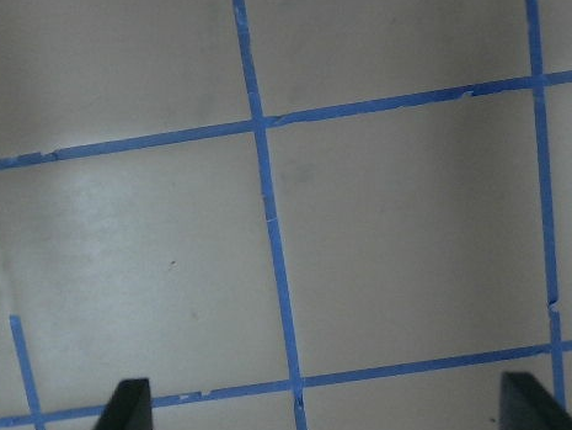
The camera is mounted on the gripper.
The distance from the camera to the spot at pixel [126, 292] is 52 centimetres.
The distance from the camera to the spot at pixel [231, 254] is 51 centimetres.
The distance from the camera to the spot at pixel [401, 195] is 50 centimetres.
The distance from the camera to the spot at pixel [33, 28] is 47 centimetres.
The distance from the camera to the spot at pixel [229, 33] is 47 centimetres.
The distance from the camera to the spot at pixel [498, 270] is 52 centimetres.
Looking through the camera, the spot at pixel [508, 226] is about 51 centimetres away.
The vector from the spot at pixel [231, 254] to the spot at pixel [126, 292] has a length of 10 centimetres.
